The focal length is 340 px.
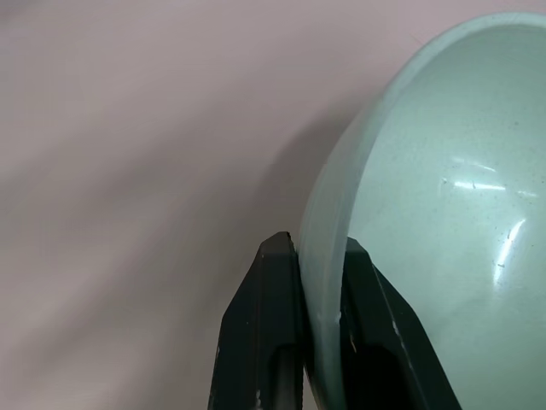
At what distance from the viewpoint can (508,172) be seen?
13.3cm

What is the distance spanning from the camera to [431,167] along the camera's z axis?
0.124 metres

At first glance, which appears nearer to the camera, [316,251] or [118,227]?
[316,251]

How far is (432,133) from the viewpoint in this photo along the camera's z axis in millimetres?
119

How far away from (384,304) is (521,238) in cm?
10.7

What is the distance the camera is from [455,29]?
65 millimetres

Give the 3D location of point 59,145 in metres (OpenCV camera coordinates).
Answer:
(-0.071, -0.019, 0.114)

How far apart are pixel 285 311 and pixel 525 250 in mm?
125

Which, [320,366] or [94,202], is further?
[94,202]

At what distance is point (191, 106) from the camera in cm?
13.5

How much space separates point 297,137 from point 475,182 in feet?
0.240

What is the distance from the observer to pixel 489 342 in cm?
13.0

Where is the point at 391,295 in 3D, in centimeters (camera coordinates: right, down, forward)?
(2.5, 1.9, 6.7)

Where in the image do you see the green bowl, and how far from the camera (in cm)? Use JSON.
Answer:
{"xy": [444, 222], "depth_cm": 12.7}

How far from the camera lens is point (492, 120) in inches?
4.83

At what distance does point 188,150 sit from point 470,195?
0.111 metres

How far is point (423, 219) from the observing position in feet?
0.406
